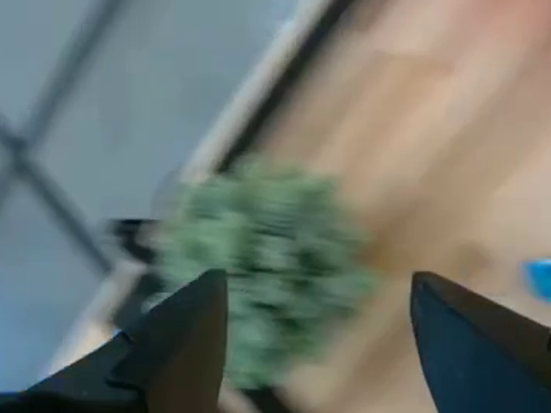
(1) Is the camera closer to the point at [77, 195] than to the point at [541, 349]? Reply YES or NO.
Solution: NO
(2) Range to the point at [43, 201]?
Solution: 67.6 inches
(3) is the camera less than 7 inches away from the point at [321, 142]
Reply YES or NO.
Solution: NO
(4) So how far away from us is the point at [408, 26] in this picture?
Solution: 15.2 inches
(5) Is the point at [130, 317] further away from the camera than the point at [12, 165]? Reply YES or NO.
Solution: NO
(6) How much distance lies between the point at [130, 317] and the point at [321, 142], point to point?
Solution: 9.4 inches
